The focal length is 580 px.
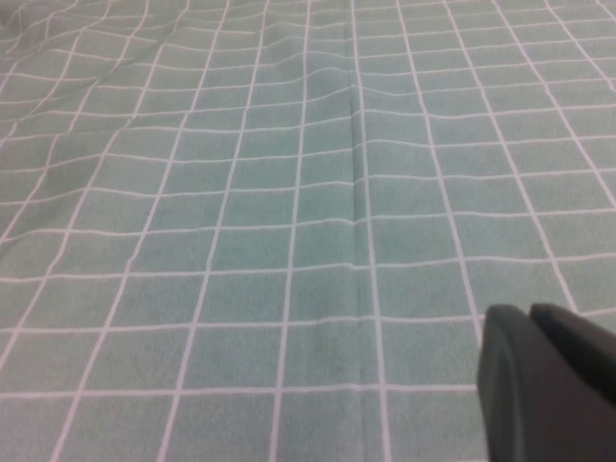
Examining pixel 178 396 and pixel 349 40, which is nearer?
pixel 178 396

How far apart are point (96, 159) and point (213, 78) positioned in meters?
0.14

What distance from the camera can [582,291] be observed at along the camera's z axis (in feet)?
0.92

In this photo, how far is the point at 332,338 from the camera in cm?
28.0

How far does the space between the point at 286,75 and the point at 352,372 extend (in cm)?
31.3

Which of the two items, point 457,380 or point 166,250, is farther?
point 166,250

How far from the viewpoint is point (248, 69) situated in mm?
517

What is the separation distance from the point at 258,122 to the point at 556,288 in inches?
9.99

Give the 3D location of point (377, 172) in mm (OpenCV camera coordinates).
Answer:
(50, -42, 376)

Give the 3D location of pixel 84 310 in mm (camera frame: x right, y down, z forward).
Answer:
(-117, 40, 318)

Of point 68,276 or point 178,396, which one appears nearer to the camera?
point 178,396

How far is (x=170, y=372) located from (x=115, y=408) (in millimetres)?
29

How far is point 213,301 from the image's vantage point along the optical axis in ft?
1.02

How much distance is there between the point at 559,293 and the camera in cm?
28.1

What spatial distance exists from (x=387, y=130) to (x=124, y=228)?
7.56 inches

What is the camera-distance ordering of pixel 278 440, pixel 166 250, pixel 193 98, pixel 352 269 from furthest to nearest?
1. pixel 193 98
2. pixel 166 250
3. pixel 352 269
4. pixel 278 440

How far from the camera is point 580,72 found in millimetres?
446

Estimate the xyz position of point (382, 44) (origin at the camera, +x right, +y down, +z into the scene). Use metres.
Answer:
(0.073, -0.172, 0.521)

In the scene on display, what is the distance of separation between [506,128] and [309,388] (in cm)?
24.2

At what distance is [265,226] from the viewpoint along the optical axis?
354 mm

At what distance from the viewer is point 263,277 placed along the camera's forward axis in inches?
12.60

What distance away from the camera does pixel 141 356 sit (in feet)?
0.94

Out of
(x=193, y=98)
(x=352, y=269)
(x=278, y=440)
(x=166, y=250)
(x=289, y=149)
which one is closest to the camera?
(x=278, y=440)
